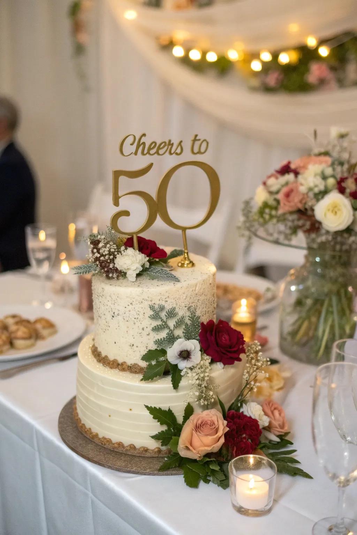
<question>To pick up the gold cake topper located at (162, 195), how wide is it across? [m] Just the number.</question>
<answer>0.154</answer>
<question>Quick check: the floral bouquet located at (227, 431) wider than 0.08 meters? Yes or no?</question>
<answer>Yes</answer>
<question>Does the two-tier cake have a width larger than 0.4 meters? Yes or no?</question>
<answer>No</answer>
<question>How much jaw opening does the glass votive holder located at (252, 485) require? [m] Just the number.</question>
<answer>0.053</answer>
<question>How far do you reckon the glass votive holder located at (252, 485) is from the white plate located at (255, 284)? [m] Just the number.</question>
<answer>0.826</answer>
<question>How far is it from the floral bouquet located at (227, 431) over to the two-tier cake located at (137, 339)? [m] Just the number.</question>
<answer>0.166</answer>
<question>Estimate, in the real 3D scene, the distance from the gold cake topper located at (162, 195) to the wine glass located at (42, 254). [m] Just the number.</question>
<answer>0.537</answer>
<question>If you measured the wine glass located at (42, 254) with a tape, what would you get along its longest side? [m] Just the number.</question>
<answer>0.165</answer>
